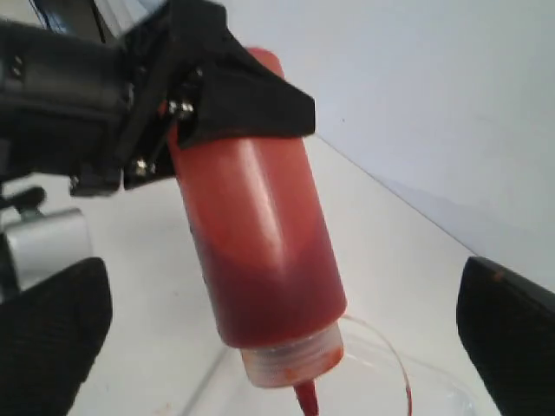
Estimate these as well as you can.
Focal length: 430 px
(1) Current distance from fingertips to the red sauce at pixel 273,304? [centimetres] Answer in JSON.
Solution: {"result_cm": 3.5}
